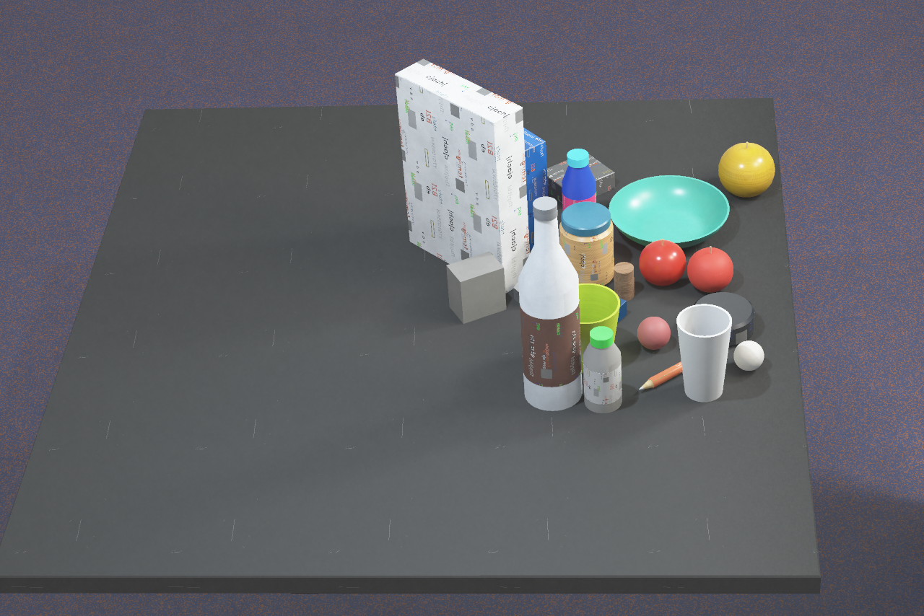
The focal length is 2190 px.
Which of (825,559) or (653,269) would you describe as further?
(825,559)

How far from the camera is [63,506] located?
9.049 ft

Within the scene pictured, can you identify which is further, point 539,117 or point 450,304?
point 539,117

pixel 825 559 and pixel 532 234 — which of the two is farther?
pixel 825 559

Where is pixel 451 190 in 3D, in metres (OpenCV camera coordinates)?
(-0.015, -0.163, 3.039)

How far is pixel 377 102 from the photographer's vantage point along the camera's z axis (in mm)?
5187

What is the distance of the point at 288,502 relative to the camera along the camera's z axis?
8.988ft

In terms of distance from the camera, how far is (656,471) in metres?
2.745

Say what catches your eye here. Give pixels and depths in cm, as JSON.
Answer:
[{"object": "bowl", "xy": [669, 210], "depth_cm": 319.7}, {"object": "ball", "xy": [653, 332], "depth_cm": 291.4}]

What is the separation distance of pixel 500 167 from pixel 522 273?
0.763 ft

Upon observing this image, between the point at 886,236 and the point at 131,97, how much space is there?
1847 mm

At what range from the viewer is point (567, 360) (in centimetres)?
280.9

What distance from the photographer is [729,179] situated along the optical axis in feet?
10.448

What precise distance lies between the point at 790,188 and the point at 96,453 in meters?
2.334

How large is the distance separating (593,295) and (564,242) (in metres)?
0.132

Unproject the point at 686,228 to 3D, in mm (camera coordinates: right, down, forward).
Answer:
(323, -115, 3159)

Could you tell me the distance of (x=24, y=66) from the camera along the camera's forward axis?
5424mm

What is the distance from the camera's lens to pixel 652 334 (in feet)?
9.559
